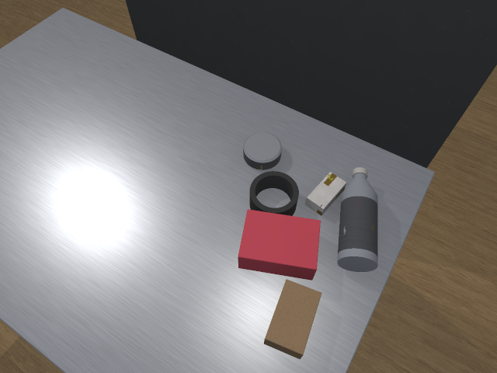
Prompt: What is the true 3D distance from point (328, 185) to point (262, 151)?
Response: 15.9 cm

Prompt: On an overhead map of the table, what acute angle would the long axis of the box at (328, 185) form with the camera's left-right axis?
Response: 49°

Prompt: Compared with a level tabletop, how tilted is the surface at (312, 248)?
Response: 0°

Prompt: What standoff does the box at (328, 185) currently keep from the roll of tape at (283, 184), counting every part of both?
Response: 1.8 cm

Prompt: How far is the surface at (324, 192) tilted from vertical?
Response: 90°

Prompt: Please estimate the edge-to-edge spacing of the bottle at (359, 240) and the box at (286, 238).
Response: 3.8 cm

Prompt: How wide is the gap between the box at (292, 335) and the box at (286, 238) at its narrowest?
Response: 2.1 cm

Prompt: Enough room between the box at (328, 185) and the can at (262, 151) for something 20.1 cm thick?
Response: No

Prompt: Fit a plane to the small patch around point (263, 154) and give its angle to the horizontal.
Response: 0°

